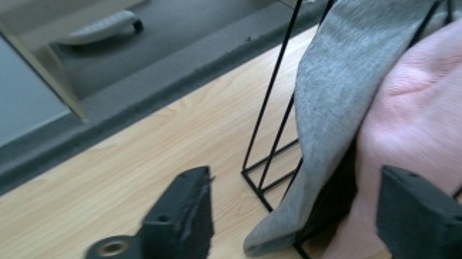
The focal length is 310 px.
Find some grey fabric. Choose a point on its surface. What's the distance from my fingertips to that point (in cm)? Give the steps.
Where the fingertips would meet: pixel (289, 191), depth ≈ 11.4 cm
Grey fabric: pixel (365, 32), depth ≈ 15.2 cm
Ahead = object depth - fingertip depth = 15.2 - 11.4 = 3.8 cm
Right of the fingertips ≈ 4.1 cm
Down from the fingertips ≈ -7.6 cm
Distance = √(ahead² + right² + down²) = √(3.8² + 4.1² + (-7.6)²) = 9.4 cm
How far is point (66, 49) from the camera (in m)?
1.610
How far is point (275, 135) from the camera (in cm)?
33.8
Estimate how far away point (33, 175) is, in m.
1.148
